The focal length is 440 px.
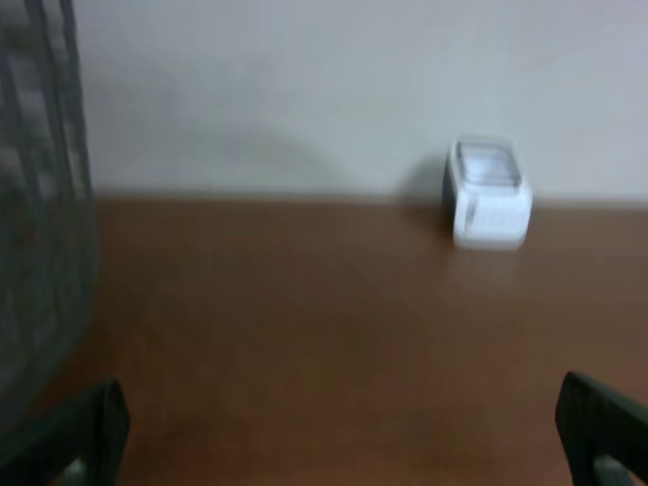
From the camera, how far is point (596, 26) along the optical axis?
21.50 inches

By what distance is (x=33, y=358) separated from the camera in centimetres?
28.6

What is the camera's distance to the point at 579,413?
8.2cm

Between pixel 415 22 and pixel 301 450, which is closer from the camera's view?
pixel 301 450

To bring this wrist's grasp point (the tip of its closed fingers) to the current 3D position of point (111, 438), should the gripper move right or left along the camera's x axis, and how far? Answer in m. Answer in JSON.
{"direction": "left", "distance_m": 0.048}

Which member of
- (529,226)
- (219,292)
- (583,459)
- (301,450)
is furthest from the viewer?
(529,226)

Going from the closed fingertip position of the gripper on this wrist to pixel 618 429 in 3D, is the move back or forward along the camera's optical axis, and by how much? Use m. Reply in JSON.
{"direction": "back", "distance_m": 0.025}

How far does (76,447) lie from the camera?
3.23 inches

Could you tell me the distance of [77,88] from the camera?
29.7 cm

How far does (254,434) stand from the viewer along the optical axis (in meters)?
0.290

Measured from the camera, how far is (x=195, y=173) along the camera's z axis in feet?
2.073

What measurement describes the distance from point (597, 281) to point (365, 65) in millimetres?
381

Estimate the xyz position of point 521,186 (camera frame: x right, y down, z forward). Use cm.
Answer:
(23.8, -6.8, 51.5)

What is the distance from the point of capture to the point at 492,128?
60.6 centimetres

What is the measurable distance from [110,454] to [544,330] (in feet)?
1.276

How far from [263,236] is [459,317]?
9.69 inches

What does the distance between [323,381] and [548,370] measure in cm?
18.4

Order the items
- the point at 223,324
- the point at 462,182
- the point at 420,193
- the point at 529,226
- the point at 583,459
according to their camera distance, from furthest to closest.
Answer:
the point at 420,193
the point at 529,226
the point at 462,182
the point at 223,324
the point at 583,459

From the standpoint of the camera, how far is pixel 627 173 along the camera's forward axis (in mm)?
642

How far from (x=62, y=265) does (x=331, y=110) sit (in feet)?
1.286

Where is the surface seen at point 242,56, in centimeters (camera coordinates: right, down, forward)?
(-10.3, -23.7, 55.9)

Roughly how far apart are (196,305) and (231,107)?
0.298m

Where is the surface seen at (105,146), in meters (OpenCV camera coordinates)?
(-0.298, -0.132, 0.612)

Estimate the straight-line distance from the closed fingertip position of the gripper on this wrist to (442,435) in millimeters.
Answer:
232

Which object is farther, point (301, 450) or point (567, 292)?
point (567, 292)

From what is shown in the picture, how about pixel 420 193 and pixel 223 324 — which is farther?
pixel 420 193

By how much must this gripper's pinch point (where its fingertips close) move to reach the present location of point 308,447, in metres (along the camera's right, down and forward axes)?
(-0.013, 0.098, 0.188)
